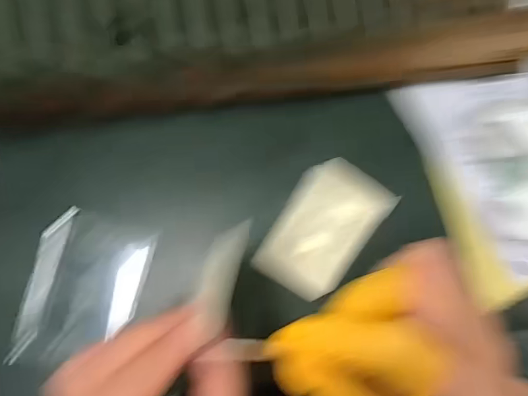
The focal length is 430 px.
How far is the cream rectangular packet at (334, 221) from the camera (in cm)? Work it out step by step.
Edge pixels: (361, 171), (281, 285)
Actual size: about 9.9 cm
Apparent size = sqrt((361 - 281)^2 + (285 - 171)^2) = 139 px
Distance from the camera = focal length * actual size / apparent size = 430 * 9.9 / 139 = 30.6 cm
